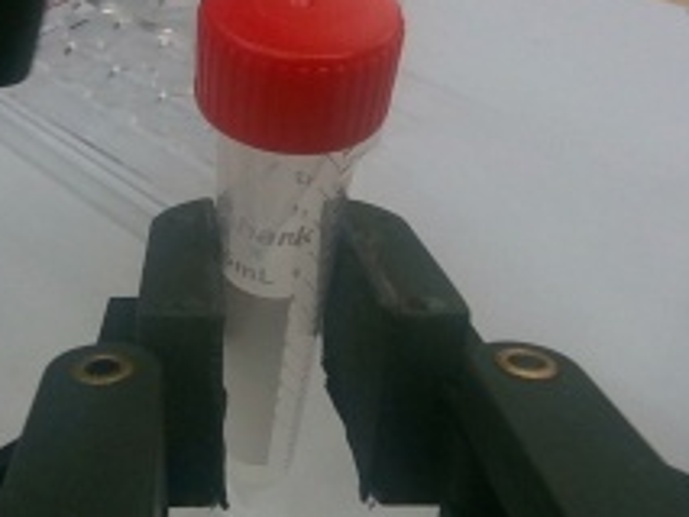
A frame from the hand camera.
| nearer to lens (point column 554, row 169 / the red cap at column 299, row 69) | the red cap at column 299, row 69 |
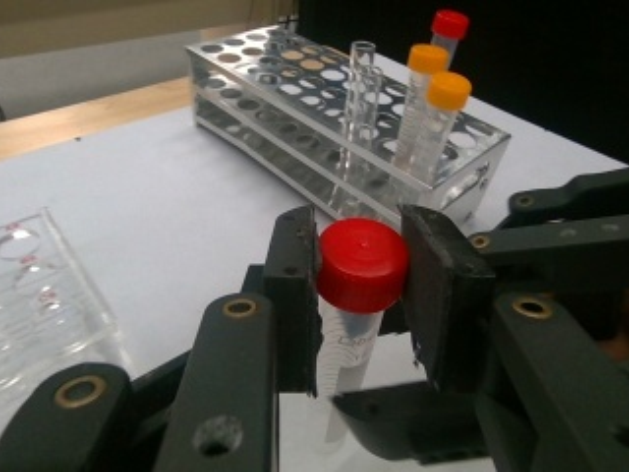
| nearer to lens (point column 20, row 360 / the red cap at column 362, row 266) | the red cap at column 362, row 266 |
